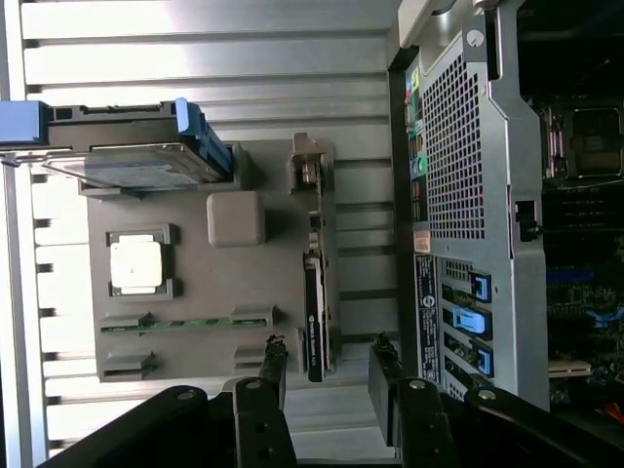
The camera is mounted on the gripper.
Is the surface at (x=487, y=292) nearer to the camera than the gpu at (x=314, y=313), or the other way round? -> The surface at (x=487, y=292).
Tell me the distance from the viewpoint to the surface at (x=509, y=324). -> 18.9 centimetres.
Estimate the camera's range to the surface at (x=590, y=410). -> 32.9 centimetres.
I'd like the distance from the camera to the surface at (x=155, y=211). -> 33.6 centimetres.
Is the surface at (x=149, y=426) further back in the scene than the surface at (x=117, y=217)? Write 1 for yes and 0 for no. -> 0
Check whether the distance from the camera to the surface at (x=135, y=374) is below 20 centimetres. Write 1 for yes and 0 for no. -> 0
